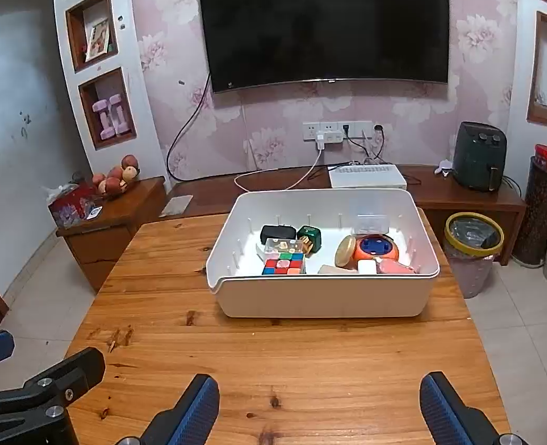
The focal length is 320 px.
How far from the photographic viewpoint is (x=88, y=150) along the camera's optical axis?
60.49 inches

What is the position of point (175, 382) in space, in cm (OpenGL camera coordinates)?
(-13.4, -19.9, -37.2)

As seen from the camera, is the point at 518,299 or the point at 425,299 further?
the point at 518,299

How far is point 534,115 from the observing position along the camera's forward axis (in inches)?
46.32

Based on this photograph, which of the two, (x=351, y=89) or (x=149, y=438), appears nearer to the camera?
(x=149, y=438)

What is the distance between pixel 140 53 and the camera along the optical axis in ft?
4.48

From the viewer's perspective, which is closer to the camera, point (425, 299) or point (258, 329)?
point (425, 299)

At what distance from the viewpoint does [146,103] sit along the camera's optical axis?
4.679 feet

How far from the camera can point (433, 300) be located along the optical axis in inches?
16.76

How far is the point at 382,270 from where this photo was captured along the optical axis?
441 mm

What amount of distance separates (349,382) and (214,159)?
1.47m

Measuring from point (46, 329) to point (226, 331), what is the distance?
1647 mm

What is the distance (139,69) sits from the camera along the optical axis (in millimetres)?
1331

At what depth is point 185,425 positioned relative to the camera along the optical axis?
0.08 metres

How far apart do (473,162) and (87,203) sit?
1.74m

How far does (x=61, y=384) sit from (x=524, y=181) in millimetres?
1887

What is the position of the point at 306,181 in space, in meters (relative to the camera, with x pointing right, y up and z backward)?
(0.146, 0.189, -1.474)

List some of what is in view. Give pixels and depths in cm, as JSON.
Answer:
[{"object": "colour cube", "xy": [285, 264], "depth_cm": 45.7}, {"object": "green box", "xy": [309, 237], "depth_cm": 54.4}, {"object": "low TV bench", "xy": [468, 193], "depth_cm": 124.9}, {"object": "orange round toy", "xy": [374, 249], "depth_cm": 48.9}, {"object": "wooden table", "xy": [285, 372], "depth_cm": 36.5}, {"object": "white plastic bin", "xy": [321, 295], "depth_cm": 39.8}]
